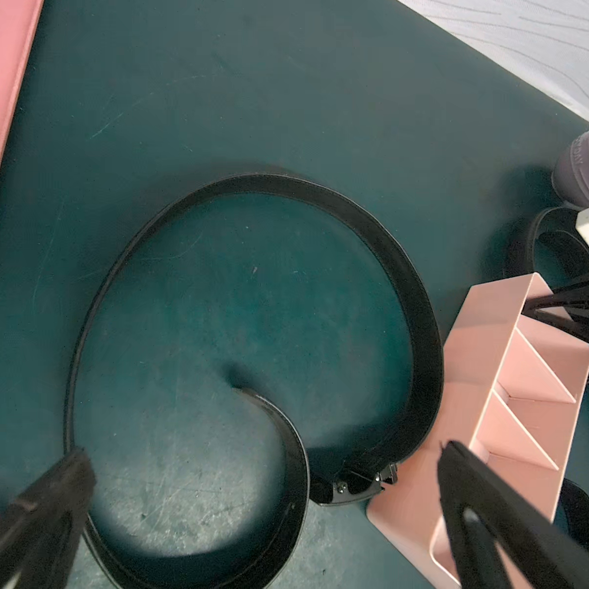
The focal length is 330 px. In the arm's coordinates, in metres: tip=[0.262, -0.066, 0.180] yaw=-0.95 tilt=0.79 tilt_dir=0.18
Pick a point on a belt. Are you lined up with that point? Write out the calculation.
Belt: pixel (367, 469)
Going straight down, the gripper lands at: (164, 411)
Gap right in the image ≈ 0.163 m
Gap up in the image ≈ -0.048 m
Image right, in the arm's axes = (cos(yaw), sin(yaw)) = (cos(-0.95), sin(-0.95)) = (0.582, -0.813)
Image up, in the arm's axes = (-sin(yaw), cos(yaw)) = (0.813, 0.582)
Move = gap right × image right + gap up × image up = 0.163 × (0.582, -0.813) + (-0.048) × (0.813, 0.582) = (0.056, -0.160) m
New position = tip + move = (0.262, -0.066) + (0.056, -0.160) = (0.318, -0.226) m
Distance to move = √(0.056² + (-0.160)²) = 0.170 m
Lined up (within 0.02 m)? 0.170 ≥ 0.02, so no
